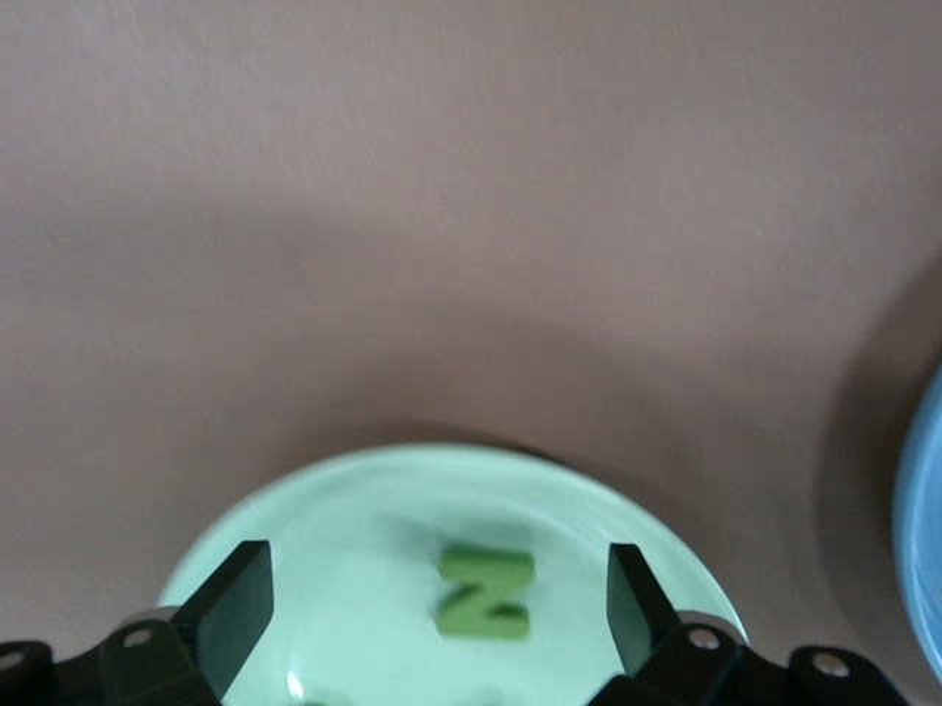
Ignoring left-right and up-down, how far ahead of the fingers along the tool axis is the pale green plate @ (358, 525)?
Approx. 26mm
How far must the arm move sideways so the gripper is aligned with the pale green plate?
29mm left
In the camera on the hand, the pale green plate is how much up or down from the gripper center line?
4mm up
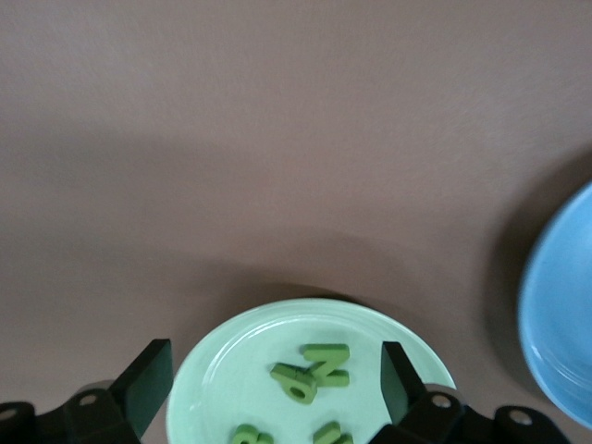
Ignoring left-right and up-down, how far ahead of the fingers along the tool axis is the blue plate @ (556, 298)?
Approx. 60mm
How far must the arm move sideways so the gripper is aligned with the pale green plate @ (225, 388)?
43mm left
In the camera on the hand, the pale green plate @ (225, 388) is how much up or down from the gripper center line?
63mm down
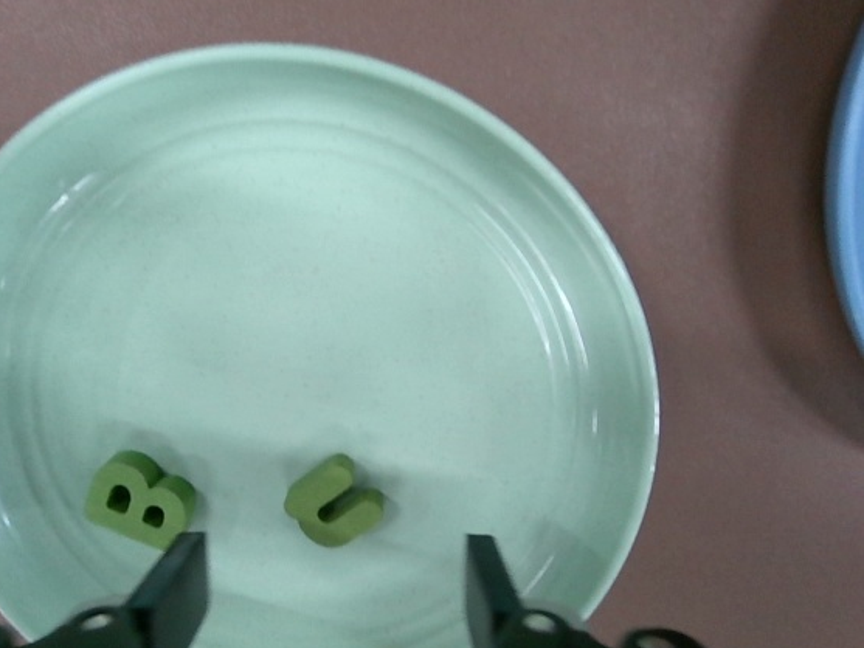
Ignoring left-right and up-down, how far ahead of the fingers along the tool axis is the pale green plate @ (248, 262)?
Approx. 11mm
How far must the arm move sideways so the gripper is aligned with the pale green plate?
24mm left
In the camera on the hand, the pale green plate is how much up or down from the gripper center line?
87mm up
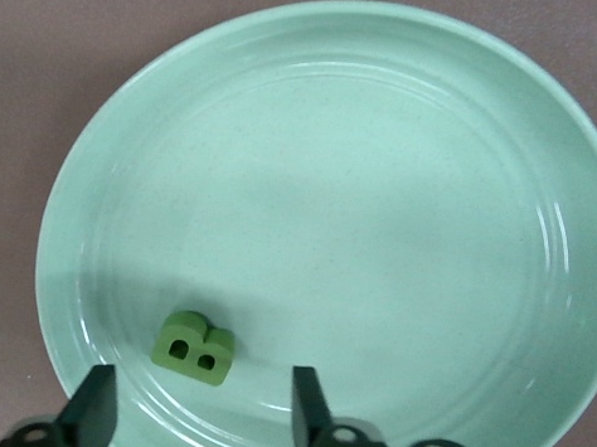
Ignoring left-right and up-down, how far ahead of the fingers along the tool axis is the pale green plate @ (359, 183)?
Approx. 15mm
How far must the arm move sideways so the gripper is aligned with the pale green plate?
55mm right
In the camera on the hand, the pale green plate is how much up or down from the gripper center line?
75mm up
